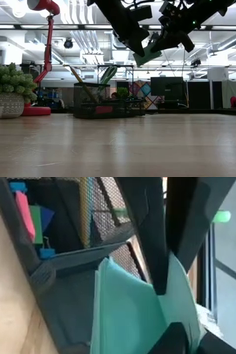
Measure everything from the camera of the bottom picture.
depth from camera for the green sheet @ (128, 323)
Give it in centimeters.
11.1 cm
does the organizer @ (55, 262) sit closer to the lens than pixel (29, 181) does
yes
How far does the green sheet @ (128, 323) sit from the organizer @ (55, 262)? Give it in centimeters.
17.4 cm
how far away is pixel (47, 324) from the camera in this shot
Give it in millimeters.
288 mm
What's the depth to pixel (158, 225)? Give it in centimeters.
10.7 cm
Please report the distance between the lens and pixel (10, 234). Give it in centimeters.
30.1 cm
